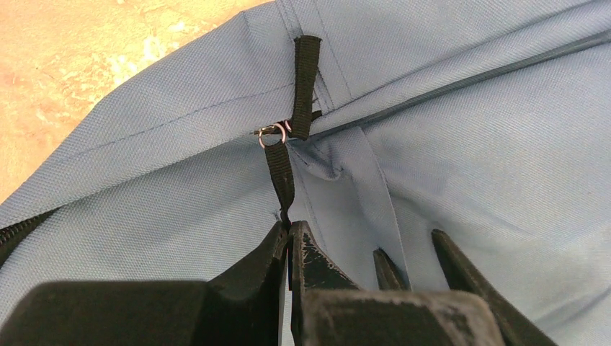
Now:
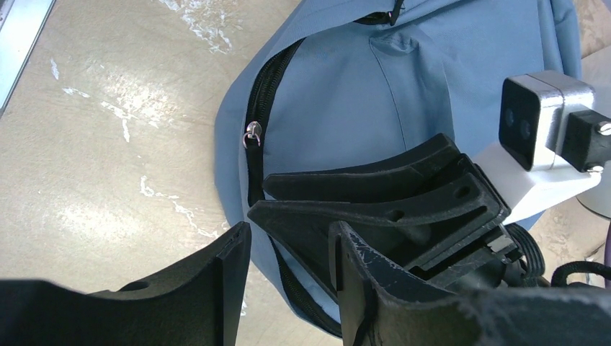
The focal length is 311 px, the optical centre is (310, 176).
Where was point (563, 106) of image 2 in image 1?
out of view
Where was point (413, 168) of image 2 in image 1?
moved
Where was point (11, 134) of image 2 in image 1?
out of view
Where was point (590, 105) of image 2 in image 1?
moved
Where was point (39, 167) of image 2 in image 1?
out of view
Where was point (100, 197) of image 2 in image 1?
out of view
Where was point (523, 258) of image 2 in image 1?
moved
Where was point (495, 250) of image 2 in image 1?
moved
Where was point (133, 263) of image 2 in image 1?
out of view
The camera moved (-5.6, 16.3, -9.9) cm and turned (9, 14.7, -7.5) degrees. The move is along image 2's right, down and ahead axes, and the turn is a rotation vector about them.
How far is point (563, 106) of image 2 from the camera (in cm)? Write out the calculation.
Same point in image 1: out of view, so can't triangulate
Depth by eye ≈ 13.6 cm
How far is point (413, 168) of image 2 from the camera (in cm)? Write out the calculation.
Same point in image 1: it moved, so can't triangulate
Depth by eye ≈ 18.2 cm
